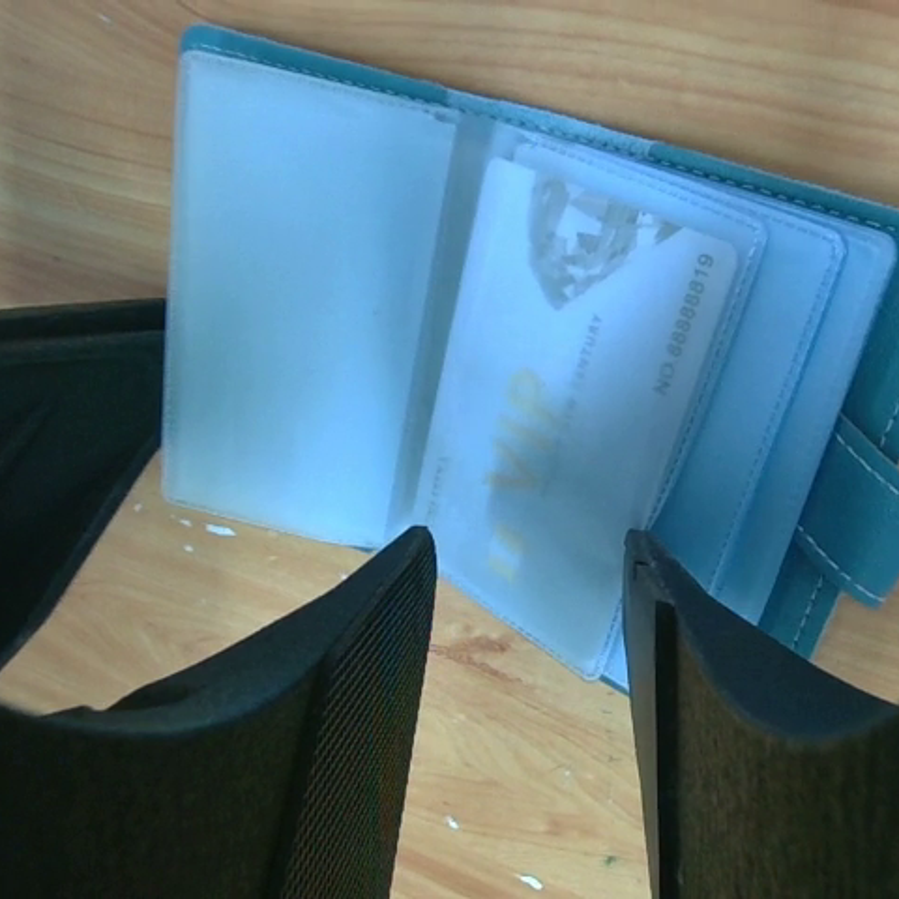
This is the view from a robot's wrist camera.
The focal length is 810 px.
Q: How far is the fingertip position from the white credit card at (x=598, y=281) (centimetres)?
A: 5.0
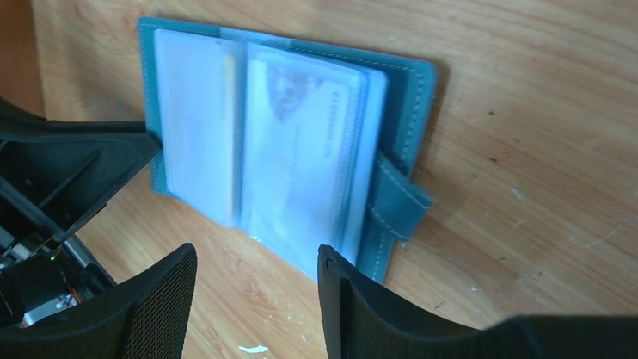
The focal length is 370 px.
Q: How far is the fingertip position from the blue card holder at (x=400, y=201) (centimetres)?
A: 5.8
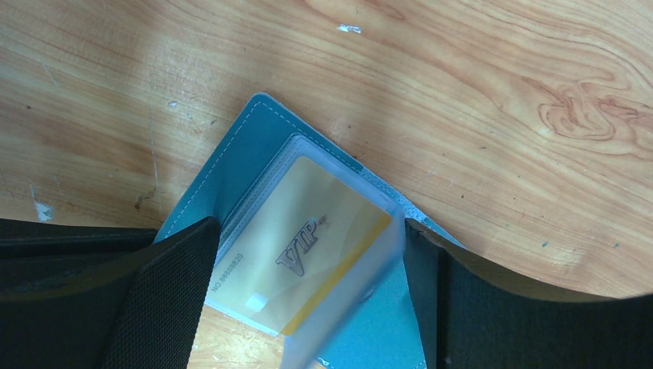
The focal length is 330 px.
Q: How far is the fingertip position from the blue card holder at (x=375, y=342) (centimetres)?
A: 7.6
